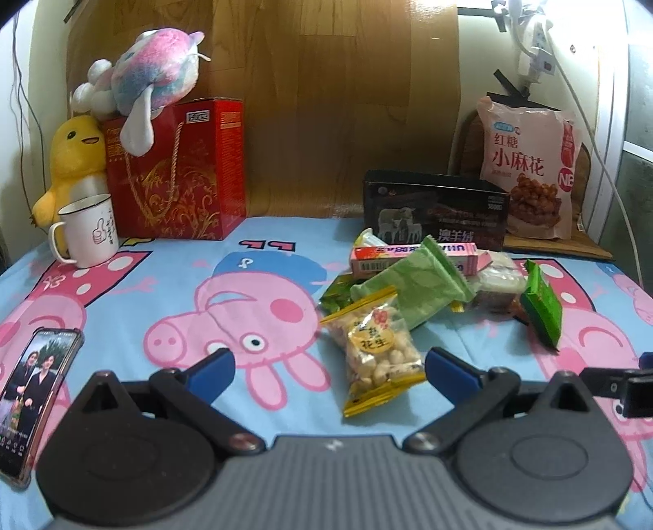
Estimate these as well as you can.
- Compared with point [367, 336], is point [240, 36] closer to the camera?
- no
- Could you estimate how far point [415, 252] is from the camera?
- 247 millimetres
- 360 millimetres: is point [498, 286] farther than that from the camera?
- no
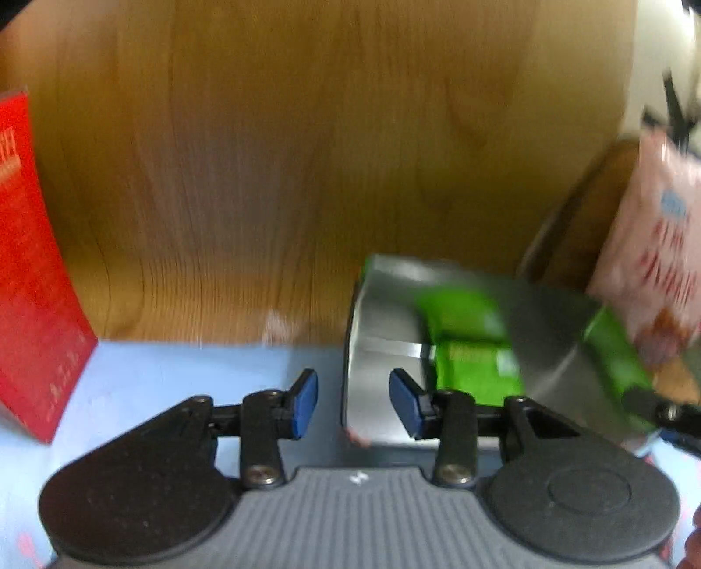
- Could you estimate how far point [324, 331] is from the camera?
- 231 millimetres
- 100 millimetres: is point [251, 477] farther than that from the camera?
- no
